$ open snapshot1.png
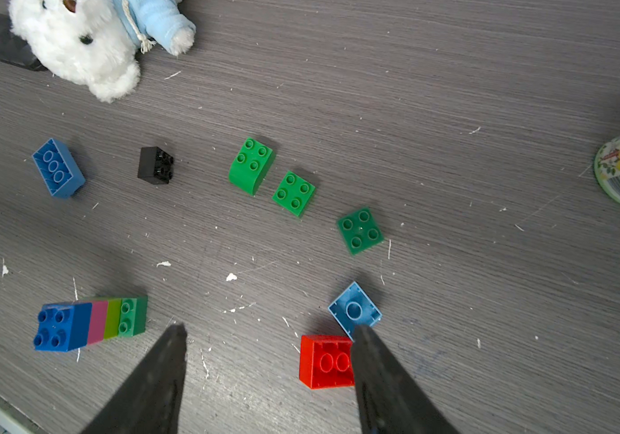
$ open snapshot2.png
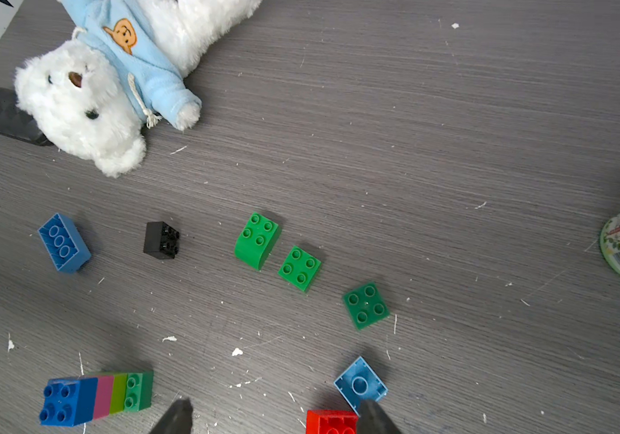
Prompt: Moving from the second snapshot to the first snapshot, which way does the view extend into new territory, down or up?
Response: down

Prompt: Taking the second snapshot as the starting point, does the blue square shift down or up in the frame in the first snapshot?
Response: up

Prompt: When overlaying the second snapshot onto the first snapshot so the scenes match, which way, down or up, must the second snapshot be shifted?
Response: up

